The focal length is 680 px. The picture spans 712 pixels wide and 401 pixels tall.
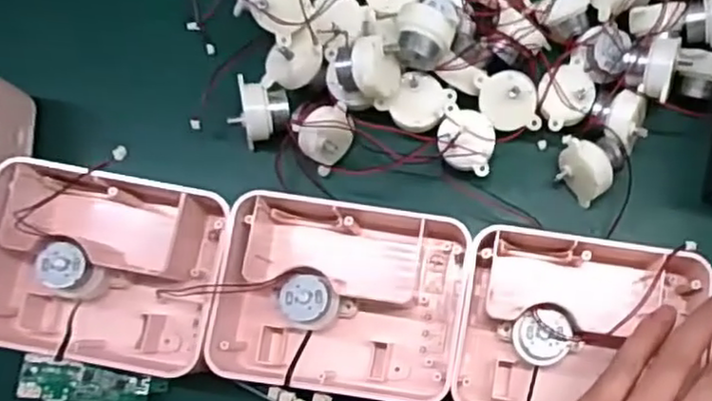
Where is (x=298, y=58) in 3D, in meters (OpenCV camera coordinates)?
(-0.029, -0.077, 0.397)

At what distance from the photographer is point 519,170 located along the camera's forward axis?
15.68 inches

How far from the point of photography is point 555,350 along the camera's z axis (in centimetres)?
33.4

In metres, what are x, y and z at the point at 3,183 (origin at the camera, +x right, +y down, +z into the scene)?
(-0.179, -0.006, 0.396)

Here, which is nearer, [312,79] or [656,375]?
[656,375]

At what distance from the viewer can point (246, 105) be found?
0.398 metres

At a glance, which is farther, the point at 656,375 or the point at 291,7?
the point at 291,7

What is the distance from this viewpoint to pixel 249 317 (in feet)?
1.320

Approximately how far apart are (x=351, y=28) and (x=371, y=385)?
0.659 ft

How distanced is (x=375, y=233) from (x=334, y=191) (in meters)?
0.039

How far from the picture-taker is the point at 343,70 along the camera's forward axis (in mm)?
374

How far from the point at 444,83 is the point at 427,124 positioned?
0.026 m

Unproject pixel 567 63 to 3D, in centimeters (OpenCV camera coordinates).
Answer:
(11.9, -7.8, 38.0)

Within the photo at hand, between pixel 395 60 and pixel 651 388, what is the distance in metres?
0.219

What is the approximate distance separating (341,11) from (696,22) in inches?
7.91

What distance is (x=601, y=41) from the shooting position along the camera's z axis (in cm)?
37.1

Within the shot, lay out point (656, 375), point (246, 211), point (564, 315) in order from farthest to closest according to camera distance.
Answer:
point (246, 211) → point (564, 315) → point (656, 375)

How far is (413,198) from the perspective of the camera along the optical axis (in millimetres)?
424

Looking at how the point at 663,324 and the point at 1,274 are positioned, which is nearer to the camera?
the point at 663,324

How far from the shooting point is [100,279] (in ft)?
1.308

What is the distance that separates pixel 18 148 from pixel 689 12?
38.8cm

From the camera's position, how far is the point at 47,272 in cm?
38.1

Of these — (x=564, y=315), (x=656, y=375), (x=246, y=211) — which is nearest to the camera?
(x=656, y=375)
